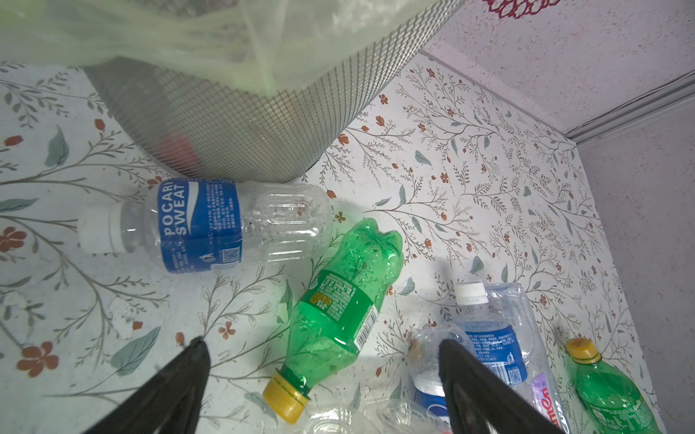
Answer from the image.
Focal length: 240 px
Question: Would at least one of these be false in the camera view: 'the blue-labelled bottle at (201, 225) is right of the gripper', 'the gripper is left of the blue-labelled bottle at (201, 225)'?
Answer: yes

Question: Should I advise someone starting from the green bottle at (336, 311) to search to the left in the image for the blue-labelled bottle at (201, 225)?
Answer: yes

